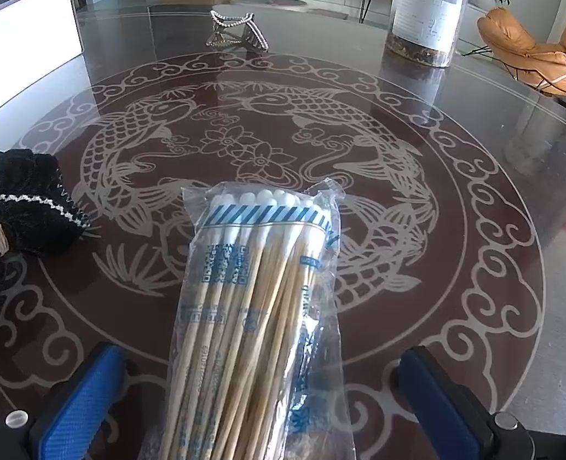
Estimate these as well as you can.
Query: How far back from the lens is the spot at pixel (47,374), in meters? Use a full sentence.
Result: The camera sees the spot at pixel (47,374) at a depth of 0.100 m.
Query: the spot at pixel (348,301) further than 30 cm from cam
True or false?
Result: false
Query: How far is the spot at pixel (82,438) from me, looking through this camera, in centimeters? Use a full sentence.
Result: The camera is separated from the spot at pixel (82,438) by 6.8 cm.
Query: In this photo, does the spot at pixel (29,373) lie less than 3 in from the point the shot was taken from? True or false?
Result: false
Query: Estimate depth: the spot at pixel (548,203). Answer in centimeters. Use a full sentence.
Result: The camera is separated from the spot at pixel (548,203) by 18.9 cm.
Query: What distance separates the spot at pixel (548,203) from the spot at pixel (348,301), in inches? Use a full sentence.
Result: The vector from the spot at pixel (548,203) to the spot at pixel (348,301) has a length of 7.2 in.
